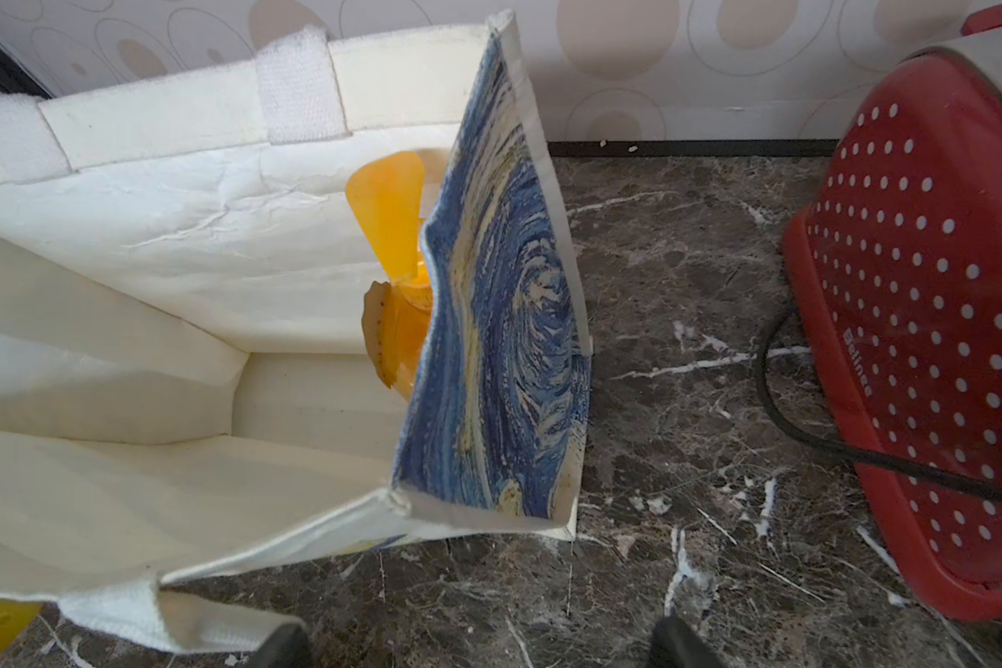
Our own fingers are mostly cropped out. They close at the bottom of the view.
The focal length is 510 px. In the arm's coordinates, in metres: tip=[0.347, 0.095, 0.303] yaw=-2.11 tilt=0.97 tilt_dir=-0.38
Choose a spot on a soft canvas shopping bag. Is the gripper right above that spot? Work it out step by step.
Soft canvas shopping bag: pixel (72, 403)
Where the gripper would land: (581, 651)
Gap right in the image ≈ -0.318 m
Gap up in the image ≈ 0.136 m
Image right, in the arm's axes = (cos(yaw), sin(yaw)) = (cos(-2.11), sin(-2.11)) = (-0.513, -0.858)
Image up, in the arm's axes = (-sin(yaw), cos(yaw)) = (0.858, -0.513)
Move = gap right × image right + gap up × image up = -0.318 × (-0.513, -0.858) + 0.136 × (0.858, -0.513) = (0.280, 0.203) m
Goal = tip + move = (0.347, 0.095) + (0.280, 0.203) = (0.627, 0.298) m
Distance to move = √(0.280² + 0.203²) = 0.346 m
Lined up (within 0.02 m)? 0.346 ≥ 0.02, so no
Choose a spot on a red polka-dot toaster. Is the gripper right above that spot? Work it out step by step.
Red polka-dot toaster: pixel (1000, 238)
Where the gripper would land: (581, 651)
Gap right in the image ≈ 0.197 m
Gap up in the image ≈ 0.142 m
Image right, in the arm's axes = (cos(yaw), sin(yaw)) = (cos(-2.11), sin(-2.11)) = (-0.513, -0.858)
Image up, in the arm's axes = (-sin(yaw), cos(yaw)) = (0.858, -0.513)
Move = gap right × image right + gap up × image up = 0.197 × (-0.513, -0.858) + 0.142 × (0.858, -0.513) = (0.021, -0.242) m
Goal = tip + move = (0.347, 0.095) + (0.021, -0.242) = (0.368, -0.147) m
Distance to move = √(0.021² + (-0.242)²) = 0.243 m
Lined up (within 0.02 m)? 0.243 ≥ 0.02, so no
